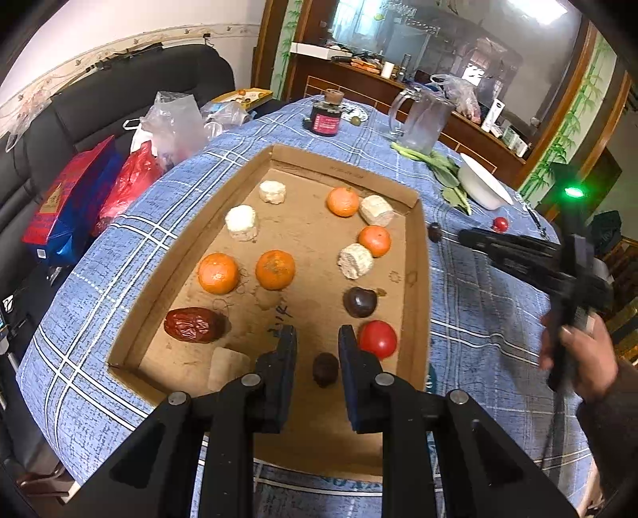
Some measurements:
Toward the red tomato near (377, 338), does the cardboard tray near (318, 441) need to move up or down in the image?
up
Vertically in the frame, which direction is the cardboard tray near (318, 441) from the red date: down or up?
down
in the frame, does the cardboard tray near (318, 441) sit left or right of the red date?
right
Is the dark chestnut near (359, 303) down or up from the cardboard tray near (318, 441) as it appears in the image?
up
